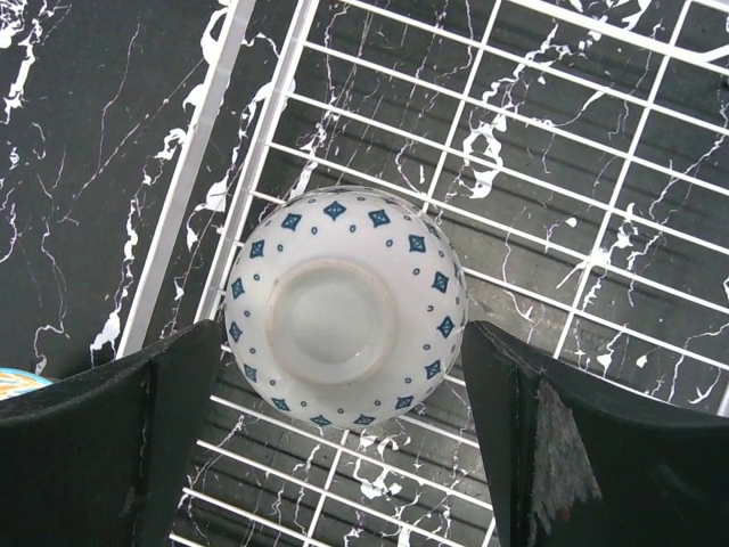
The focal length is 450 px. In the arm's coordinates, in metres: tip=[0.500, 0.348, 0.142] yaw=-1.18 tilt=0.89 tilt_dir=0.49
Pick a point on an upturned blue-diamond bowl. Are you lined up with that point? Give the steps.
Upturned blue-diamond bowl: at (342, 308)
Where the gripper would land, going straight down: (347, 323)
Gap right in the image ≈ -0.002 m
Gap up in the image ≈ 0.006 m
Image right, in the arm's axes = (cos(yaw), sin(yaw)) = (cos(-1.18), sin(-1.18)) = (0.381, -0.925)
Image up, in the arm's axes = (-sin(yaw), cos(yaw)) = (0.925, 0.381)
Move = gap right · image right + gap up · image up = -0.002 · (0.381, -0.925) + 0.006 · (0.925, 0.381) = (0.005, 0.004) m
Target = tip + move = (0.500, 0.348) + (0.005, 0.004) = (0.505, 0.352) m
Distance to move = √(0.005² + 0.004²) = 0.006 m
Lined up (within 0.02 m)? 0.006 < 0.02, so yes
